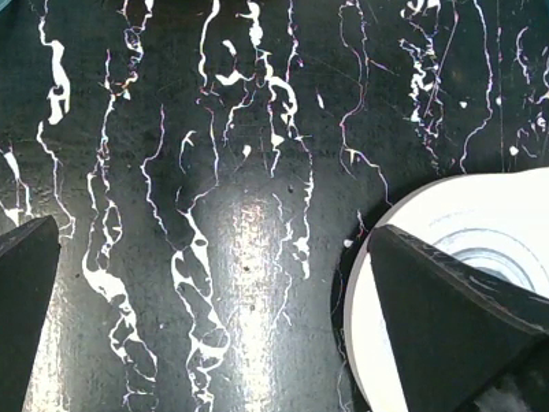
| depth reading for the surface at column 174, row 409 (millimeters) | 340 |
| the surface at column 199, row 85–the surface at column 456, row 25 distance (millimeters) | 185 |
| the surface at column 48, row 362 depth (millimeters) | 321 |
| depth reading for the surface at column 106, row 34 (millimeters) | 321 |
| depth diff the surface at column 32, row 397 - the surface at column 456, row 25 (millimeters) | -54 |
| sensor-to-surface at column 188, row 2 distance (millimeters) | 332 |
